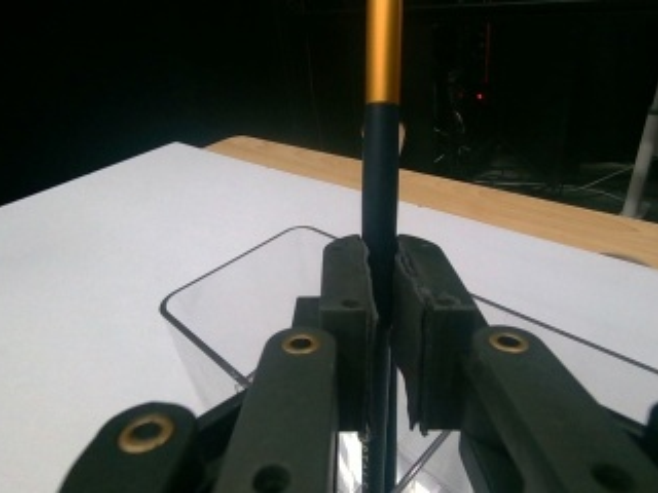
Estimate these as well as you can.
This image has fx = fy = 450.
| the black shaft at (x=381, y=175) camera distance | 3.9 in. |
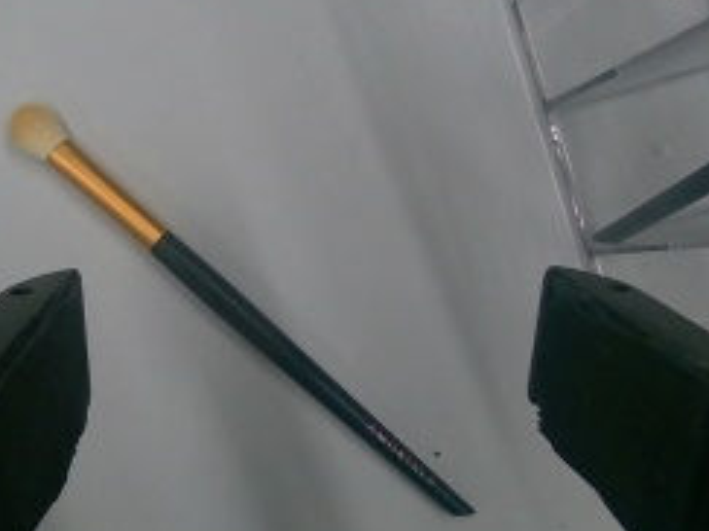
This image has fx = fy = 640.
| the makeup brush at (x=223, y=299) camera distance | 6.2 in. |
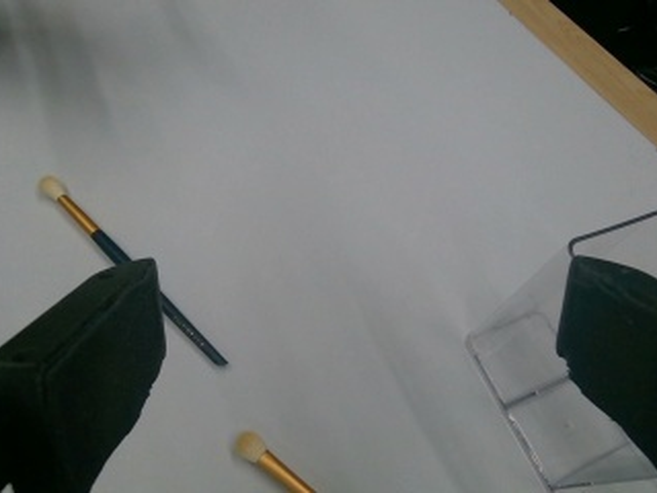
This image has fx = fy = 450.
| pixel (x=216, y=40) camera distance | 14.5 in. |
